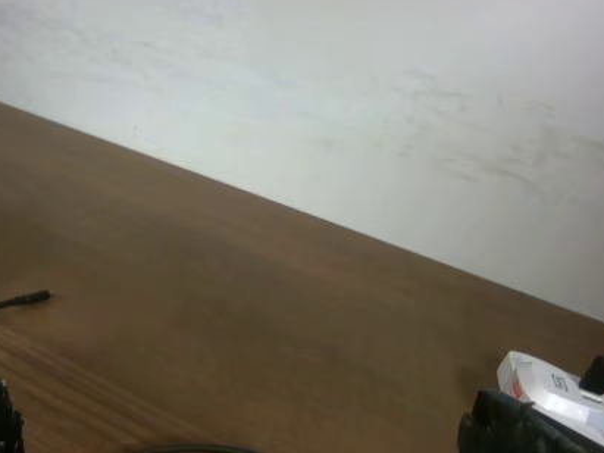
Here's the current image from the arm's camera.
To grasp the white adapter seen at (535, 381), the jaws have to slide right.
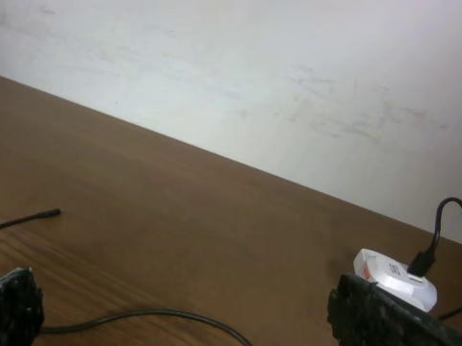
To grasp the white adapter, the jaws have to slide right.
